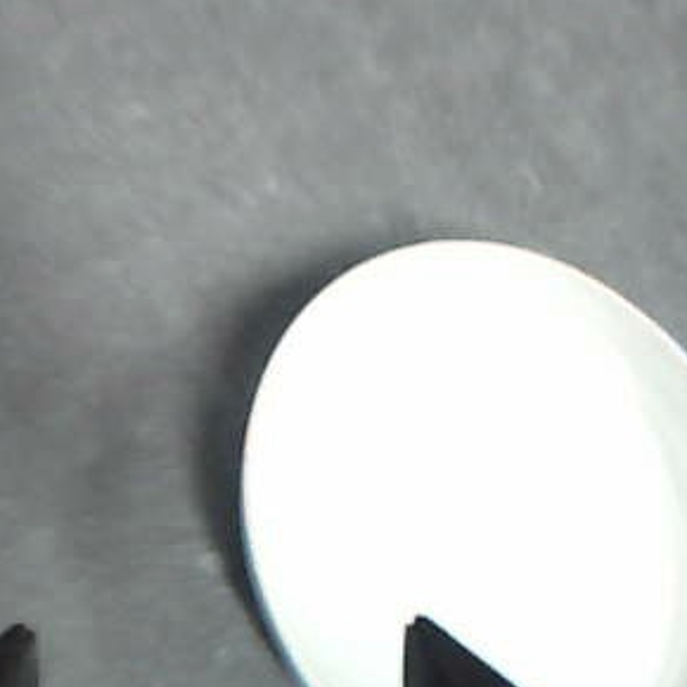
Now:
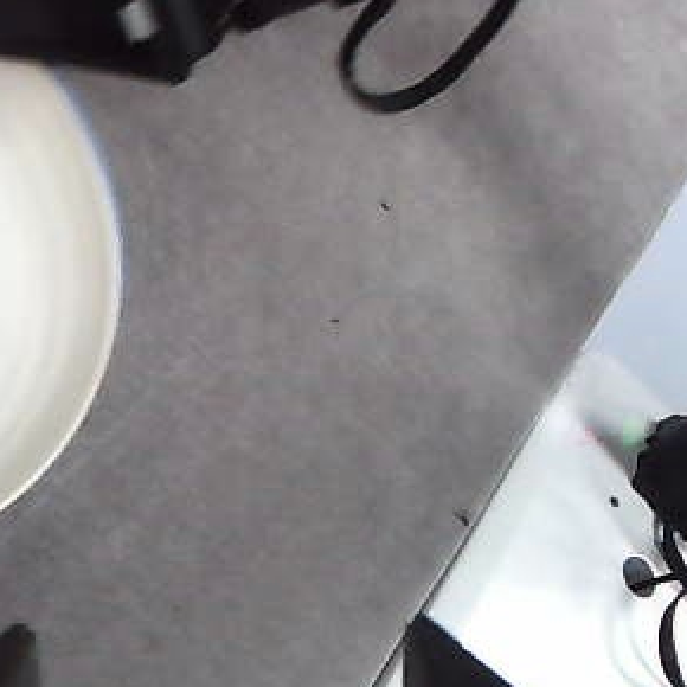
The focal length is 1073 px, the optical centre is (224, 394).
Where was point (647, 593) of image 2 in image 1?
out of view
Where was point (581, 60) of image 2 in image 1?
out of view
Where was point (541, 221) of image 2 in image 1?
out of view
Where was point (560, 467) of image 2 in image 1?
out of view
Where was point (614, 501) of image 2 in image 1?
out of view
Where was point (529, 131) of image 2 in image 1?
out of view
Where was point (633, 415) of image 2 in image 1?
out of view
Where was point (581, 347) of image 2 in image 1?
out of view
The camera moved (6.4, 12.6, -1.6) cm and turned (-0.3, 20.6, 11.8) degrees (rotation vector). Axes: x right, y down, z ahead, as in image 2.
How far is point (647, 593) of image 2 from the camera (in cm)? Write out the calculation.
Match in image 1: out of view, so can't triangulate
Estimated depth ≈ 51.4 cm
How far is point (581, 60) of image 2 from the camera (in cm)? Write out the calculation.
Match in image 1: out of view, so can't triangulate
Estimated depth ≈ 67.0 cm
